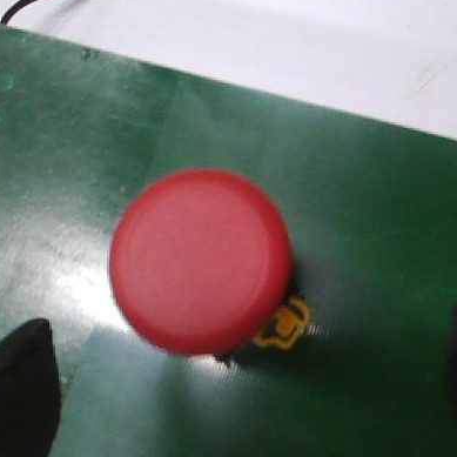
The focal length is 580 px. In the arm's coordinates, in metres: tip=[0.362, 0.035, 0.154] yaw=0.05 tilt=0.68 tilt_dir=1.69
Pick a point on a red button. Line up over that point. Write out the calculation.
Red button: at (200, 261)
Going straight down, the gripper lands at: (272, 368)
Error right in the picture ≈ -0.011 m
Error up in the picture ≈ 0.017 m
Picture right, in the arm's axes = (cos(yaw), sin(yaw)) = (cos(0.05), sin(0.05)) = (0.999, 0.050)
Picture up, in the arm's axes = (-sin(yaw), cos(yaw)) = (-0.050, 0.999)
Move = error right × picture right + error up × picture up = -0.011 × (0.999, 0.050) + 0.017 × (-0.050, 0.999) = (-0.012, 0.016) m
New position = tip + move = (0.362, 0.035) + (-0.012, 0.016) = (0.350, 0.051) m
Distance to move = √((-0.012)² + 0.016²) = 0.02000 m
Lined up to begin with (within 0.02 m)? 0.02000 ≥ 0.02, so no
